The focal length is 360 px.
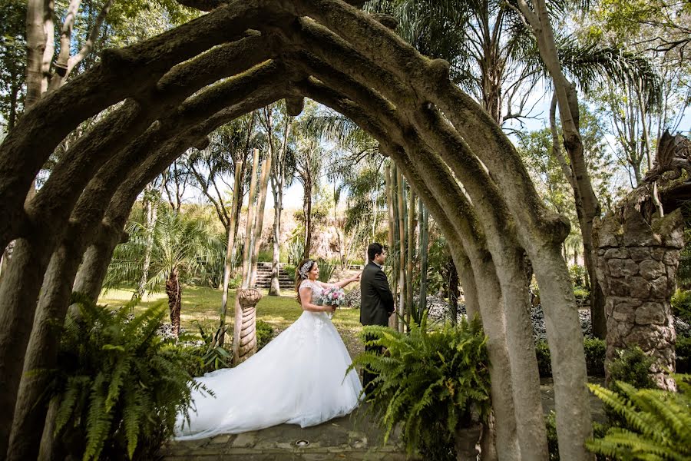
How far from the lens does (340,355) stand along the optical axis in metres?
5.34

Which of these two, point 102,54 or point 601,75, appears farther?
point 601,75

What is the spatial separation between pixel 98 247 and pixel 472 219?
3.63m

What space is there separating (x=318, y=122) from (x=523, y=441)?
1533 cm

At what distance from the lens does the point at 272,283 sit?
20516mm

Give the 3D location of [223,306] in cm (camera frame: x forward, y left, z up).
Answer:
(709, 239, -148)

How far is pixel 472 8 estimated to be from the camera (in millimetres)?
7875

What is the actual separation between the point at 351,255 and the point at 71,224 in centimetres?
3014

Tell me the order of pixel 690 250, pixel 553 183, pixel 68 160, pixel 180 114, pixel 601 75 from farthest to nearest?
1. pixel 553 183
2. pixel 690 250
3. pixel 601 75
4. pixel 180 114
5. pixel 68 160

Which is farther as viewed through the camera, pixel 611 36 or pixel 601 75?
pixel 611 36

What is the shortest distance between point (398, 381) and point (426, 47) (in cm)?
797

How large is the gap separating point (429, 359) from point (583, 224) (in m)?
6.49

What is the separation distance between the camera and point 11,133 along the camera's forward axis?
87.1 inches

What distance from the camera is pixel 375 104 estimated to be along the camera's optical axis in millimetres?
3389

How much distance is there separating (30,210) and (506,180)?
3.29m

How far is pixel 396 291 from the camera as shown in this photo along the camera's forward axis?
6.52m

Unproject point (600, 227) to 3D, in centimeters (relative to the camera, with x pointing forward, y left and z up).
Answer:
(508, -356, 5)

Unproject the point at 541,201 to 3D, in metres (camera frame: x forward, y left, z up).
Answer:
(2.30, -1.24, 0.18)

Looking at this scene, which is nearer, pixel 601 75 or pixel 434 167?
pixel 434 167

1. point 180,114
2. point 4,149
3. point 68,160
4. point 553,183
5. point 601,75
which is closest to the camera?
point 4,149

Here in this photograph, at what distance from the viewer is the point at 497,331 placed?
289cm

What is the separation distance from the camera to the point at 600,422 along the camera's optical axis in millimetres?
4566

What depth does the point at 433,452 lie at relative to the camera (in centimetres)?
325
